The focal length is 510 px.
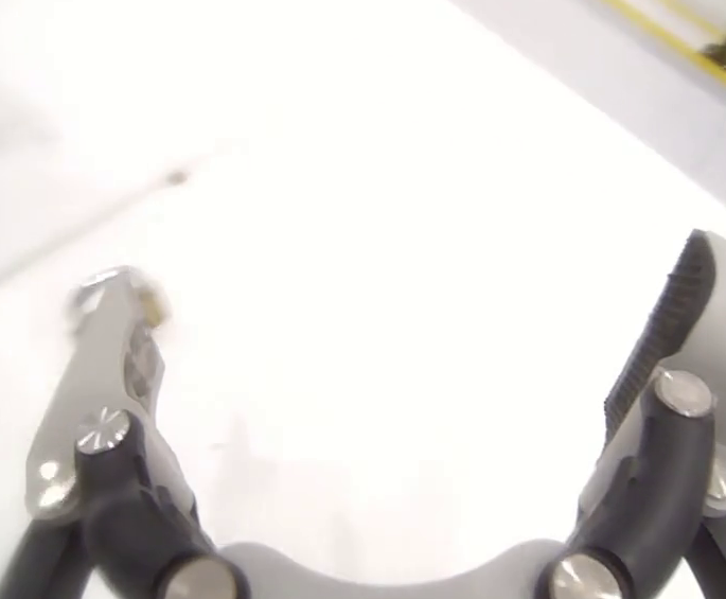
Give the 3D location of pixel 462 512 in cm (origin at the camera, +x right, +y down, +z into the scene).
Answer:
(5.3, 11.3, 27.8)

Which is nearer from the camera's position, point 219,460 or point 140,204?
point 219,460

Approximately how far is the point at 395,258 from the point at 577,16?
1768 millimetres

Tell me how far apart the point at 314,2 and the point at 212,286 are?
0.312 metres

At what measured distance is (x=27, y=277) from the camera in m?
0.300

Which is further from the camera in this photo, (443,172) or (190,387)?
(443,172)

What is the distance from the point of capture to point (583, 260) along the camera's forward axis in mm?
366

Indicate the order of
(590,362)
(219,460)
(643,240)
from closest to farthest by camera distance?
(219,460)
(590,362)
(643,240)

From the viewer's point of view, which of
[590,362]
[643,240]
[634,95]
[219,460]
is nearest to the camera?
[219,460]

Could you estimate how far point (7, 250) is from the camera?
306 mm

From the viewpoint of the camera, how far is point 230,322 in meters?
0.307

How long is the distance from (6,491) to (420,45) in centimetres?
44.5

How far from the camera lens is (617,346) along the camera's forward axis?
1.103 feet

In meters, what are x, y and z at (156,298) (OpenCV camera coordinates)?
(-0.117, -0.001, 0.299)

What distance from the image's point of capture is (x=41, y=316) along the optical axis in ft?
0.959

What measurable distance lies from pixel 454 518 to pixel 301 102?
31.4cm

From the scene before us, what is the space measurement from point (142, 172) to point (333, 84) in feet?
0.554

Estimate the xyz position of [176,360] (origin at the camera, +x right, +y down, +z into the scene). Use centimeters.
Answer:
(-10.2, 3.3, 29.2)

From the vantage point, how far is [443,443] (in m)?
0.292

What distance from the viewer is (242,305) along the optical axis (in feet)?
1.027

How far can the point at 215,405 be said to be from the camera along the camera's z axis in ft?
0.939

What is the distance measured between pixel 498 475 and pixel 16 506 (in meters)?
0.238

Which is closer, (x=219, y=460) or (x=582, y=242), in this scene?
(x=219, y=460)
